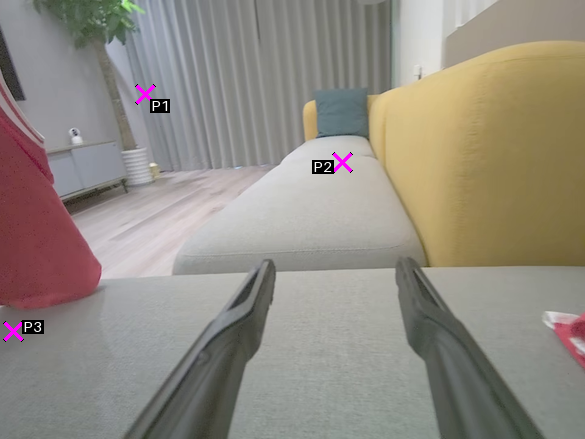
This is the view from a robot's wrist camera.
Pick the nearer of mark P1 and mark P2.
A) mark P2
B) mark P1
A) mark P2
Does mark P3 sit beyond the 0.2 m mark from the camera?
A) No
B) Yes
B) Yes
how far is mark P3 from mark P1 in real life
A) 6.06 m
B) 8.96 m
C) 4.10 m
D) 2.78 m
C) 4.10 m
